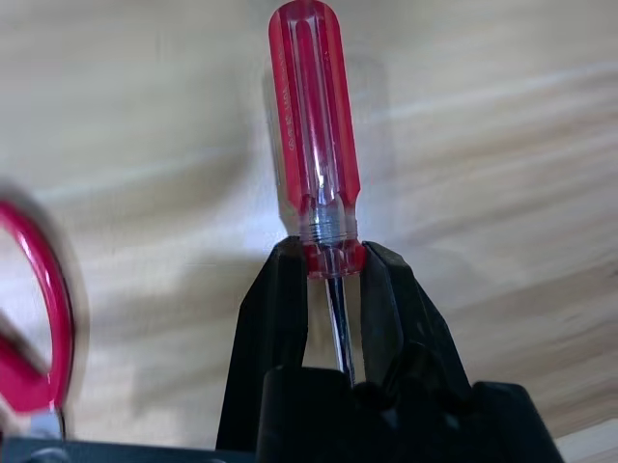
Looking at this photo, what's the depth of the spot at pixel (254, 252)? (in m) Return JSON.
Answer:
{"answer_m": 0.140}
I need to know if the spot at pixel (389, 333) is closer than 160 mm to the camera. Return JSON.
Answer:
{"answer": true}
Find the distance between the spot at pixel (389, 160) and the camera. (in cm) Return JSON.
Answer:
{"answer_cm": 14.6}
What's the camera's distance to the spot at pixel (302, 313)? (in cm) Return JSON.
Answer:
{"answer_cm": 8.6}
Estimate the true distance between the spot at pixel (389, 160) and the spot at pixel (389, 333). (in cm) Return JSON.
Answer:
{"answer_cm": 7.9}
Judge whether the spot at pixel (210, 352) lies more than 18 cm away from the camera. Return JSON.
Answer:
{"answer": false}
